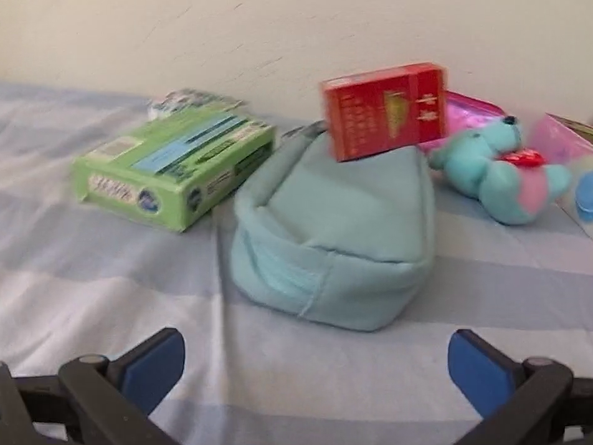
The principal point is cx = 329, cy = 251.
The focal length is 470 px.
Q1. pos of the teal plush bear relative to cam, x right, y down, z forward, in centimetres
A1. 12.5, -4.6, 32.1

